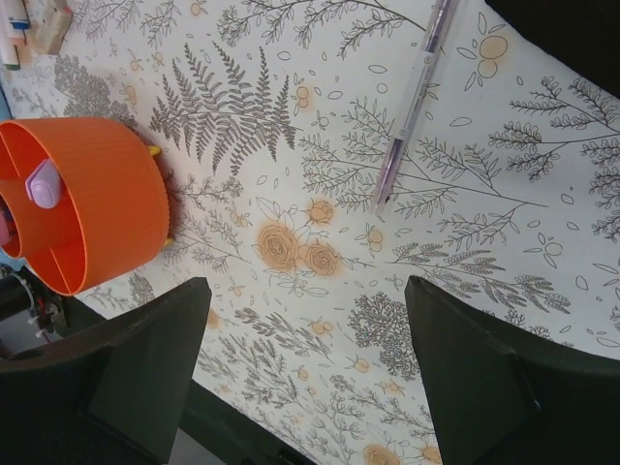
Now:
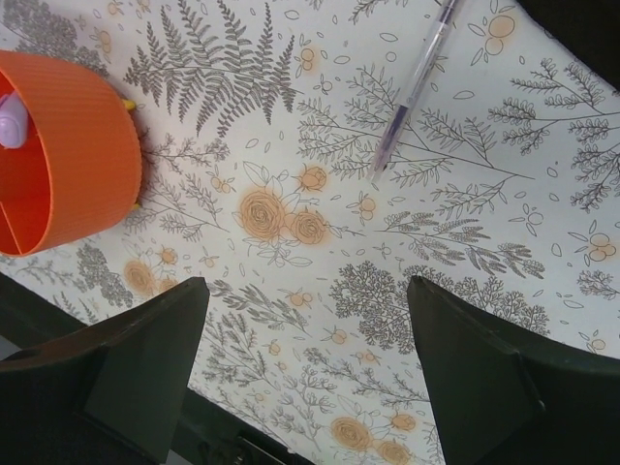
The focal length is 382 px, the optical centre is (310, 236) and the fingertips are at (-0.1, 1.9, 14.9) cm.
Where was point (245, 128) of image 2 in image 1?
[254, 166]
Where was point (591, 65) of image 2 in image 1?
[595, 82]
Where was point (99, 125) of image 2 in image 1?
[124, 175]
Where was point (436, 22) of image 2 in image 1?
[421, 51]
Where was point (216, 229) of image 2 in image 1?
[239, 260]
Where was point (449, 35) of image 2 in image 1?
[438, 61]
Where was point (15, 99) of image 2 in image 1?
[49, 165]
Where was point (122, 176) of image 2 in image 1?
[150, 218]
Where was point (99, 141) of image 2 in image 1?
[125, 190]
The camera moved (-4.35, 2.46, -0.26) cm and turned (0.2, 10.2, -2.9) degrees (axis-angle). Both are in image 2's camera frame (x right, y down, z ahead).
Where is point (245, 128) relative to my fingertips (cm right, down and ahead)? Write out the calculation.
Same point in image 1: (254, 166)
Lens distortion: small
Without the rotation = (254, 166) rotated by (-0.2, -10.2, 2.9) degrees = (186, 160)
Parallax in x = 186 - 245 = -59 px
Pixels from centre = 186 - 310 = -124 px
Depth = (focal length * move right - pixels from centre * move ahead) / parallax = (382 * (-4.35) - (-124) * (-0.26)) / (-59) = (-1661.7 - 32.24) / (-59) = -1693.94 / (-59) = 28.7 cm
Right of the camera = (x - centre x) * depth / focal length = (245 - 310) * 28.7 / 382 = -4.9 cm
Down from the camera = (y - centre y) * depth / focal length = (128 - 236) * 28.7 / 382 = -8.1 cm
Offset = (right, down, depth) - fingertips = (-4.9, -8.1, 28.7) - (-0.1, 1.9, 14.9) = (-4.8, -10.0, 13.8) cm
Between the fingers? no
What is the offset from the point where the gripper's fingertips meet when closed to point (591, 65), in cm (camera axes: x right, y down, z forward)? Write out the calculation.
Same point in image 1: (595, 82)
Lens distortion: small
Without the rotation = (595, 82) rotated by (-0.2, -10.2, 2.9) degrees = (507, 111)
Parallax in x = 507 - 591 = -84 px
Pixels from centre = 507 - 310 = 197 px
Depth = (focal length * move right - pixels from centre * move ahead) / parallax = (382 * (-4.35) - 197 * (-0.26)) / (-84) = (-1661.7 - (-51.22)) / (-84) = -1610.48 / (-84) = 19.2 cm
Right of the camera ≈ 14.3 cm
Down from the camera ≈ -8.7 cm
Offset = (right, down, depth) - fingertips = (14.3, -8.7, 19.2) - (-0.1, 1.9, 14.9) = (14.4, -10.6, 4.3) cm
Between the fingers? no
